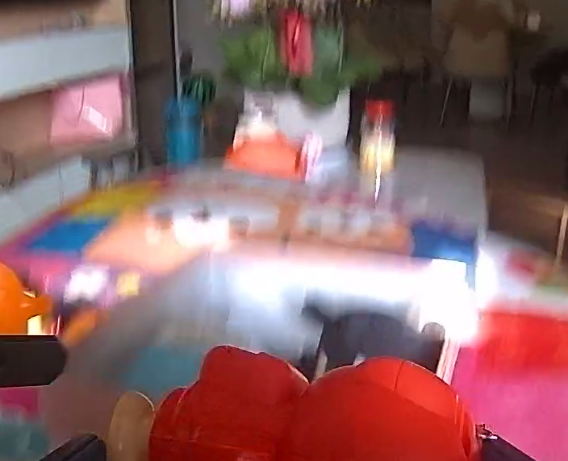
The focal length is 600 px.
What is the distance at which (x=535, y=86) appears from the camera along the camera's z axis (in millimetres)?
3867

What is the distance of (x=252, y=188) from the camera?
29.17 inches

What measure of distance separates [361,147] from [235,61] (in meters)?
0.363

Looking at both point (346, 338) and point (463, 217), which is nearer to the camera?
point (346, 338)

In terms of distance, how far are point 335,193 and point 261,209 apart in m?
0.110

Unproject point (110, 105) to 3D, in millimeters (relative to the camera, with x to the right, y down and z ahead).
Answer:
(-756, -562, 2544)

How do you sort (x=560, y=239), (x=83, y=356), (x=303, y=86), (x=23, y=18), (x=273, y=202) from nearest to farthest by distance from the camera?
(x=83, y=356), (x=273, y=202), (x=303, y=86), (x=560, y=239), (x=23, y=18)

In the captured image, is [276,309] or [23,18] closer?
[276,309]

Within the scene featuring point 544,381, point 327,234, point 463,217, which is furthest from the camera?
point 463,217

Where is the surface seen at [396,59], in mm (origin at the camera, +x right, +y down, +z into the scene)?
(822, -1278, 4287)

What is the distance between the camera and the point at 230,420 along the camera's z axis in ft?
0.376

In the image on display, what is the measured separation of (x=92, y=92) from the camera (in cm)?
250.0

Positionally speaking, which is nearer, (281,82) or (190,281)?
(190,281)

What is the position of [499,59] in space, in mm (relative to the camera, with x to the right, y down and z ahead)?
(1380, -1133, 3623)

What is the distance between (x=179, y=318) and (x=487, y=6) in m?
3.844

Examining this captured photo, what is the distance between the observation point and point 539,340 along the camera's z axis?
421mm

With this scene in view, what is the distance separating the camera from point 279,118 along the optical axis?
1.315 meters

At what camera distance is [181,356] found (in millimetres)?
342

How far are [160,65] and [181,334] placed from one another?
2.778m

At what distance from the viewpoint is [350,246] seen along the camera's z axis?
58.1 centimetres

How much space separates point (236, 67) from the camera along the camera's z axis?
4.616ft

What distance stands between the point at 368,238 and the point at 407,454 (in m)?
0.499

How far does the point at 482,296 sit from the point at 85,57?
7.452 ft
